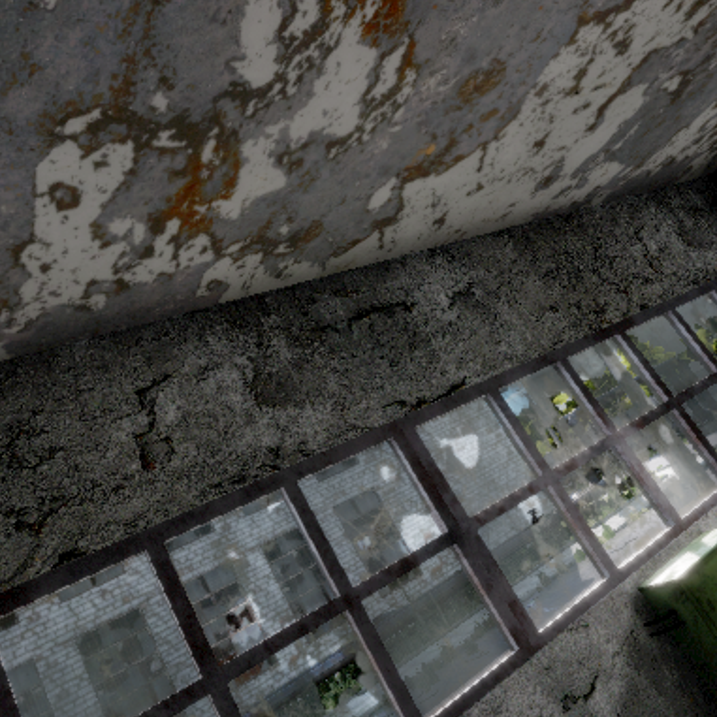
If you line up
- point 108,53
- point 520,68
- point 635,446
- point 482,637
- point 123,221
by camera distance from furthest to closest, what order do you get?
point 635,446 → point 482,637 → point 520,68 → point 123,221 → point 108,53

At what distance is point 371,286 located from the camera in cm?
699

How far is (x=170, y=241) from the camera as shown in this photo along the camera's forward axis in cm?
471

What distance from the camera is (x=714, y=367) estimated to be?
8.97m

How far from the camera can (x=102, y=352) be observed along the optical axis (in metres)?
5.23

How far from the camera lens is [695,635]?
5.99 metres

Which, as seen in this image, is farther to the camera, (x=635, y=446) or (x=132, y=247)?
(x=635, y=446)

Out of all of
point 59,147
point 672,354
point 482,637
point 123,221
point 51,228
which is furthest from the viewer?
point 672,354

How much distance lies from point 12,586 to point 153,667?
62008 mm

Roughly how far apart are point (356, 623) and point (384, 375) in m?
2.52

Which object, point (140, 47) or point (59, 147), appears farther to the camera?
point (59, 147)

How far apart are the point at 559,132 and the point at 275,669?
26.0 meters

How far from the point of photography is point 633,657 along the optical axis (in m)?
5.91

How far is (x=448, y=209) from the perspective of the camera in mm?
7039

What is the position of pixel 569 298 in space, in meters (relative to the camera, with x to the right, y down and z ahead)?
(2.75, -0.77, 8.35)

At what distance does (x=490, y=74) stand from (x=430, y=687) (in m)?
16.7

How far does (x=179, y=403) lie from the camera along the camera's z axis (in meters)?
5.29

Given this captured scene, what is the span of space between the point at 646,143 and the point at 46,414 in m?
8.18

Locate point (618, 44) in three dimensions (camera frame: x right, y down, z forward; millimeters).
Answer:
(2328, -2848, 5912)

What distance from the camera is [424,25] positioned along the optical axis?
426cm

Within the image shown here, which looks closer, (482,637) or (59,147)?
(59,147)

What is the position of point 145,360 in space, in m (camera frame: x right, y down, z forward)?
(-1.97, 0.02, 5.36)

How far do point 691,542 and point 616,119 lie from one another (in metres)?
4.85
